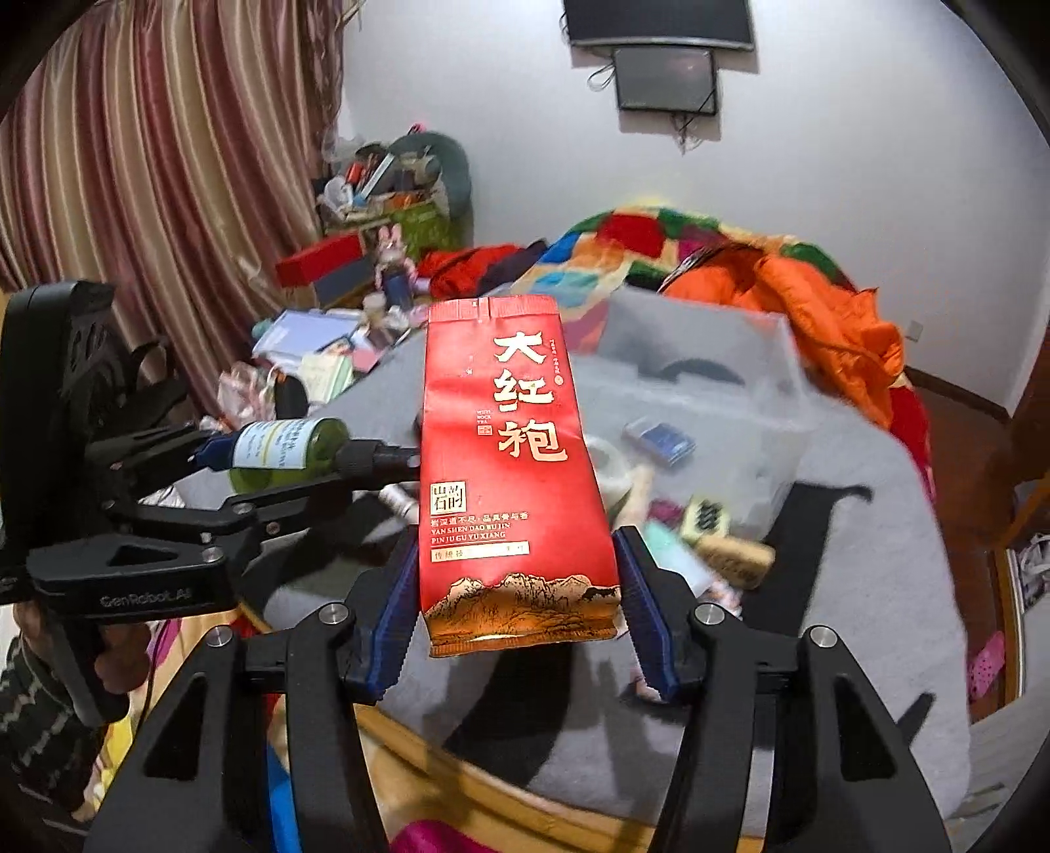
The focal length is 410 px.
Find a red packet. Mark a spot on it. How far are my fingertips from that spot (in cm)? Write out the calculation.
Where the fingertips would meet: at (519, 547), depth ≈ 12.9 cm
Red packet: at (516, 546), depth ≈ 10.7 cm
Forward = object depth - fingertip depth = 10.7 - 12.9 = -2.2 cm
Right of the fingertips ≈ -0.1 cm
Down from the fingertips ≈ -0.7 cm
Straight-line distance = sqrt(forward^2 + right^2 + down^2) = sqrt((-2.2)^2 + (-0.1)^2 + (-0.7)^2) = 2.3 cm
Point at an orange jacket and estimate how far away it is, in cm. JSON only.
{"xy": [840, 332], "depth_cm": 38.7}
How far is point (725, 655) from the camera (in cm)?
6.0
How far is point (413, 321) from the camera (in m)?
1.107
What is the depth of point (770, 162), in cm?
109.1
